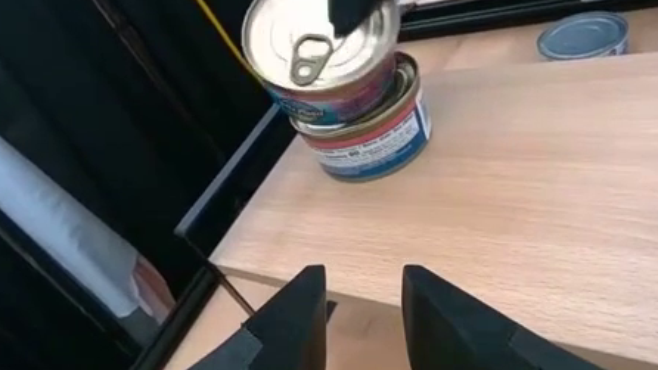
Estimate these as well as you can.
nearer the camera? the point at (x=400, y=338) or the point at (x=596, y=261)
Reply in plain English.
Looks like the point at (x=596, y=261).

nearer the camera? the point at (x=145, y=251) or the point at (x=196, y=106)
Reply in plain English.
Looks like the point at (x=145, y=251).

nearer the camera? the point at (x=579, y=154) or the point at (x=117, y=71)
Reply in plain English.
Looks like the point at (x=579, y=154).

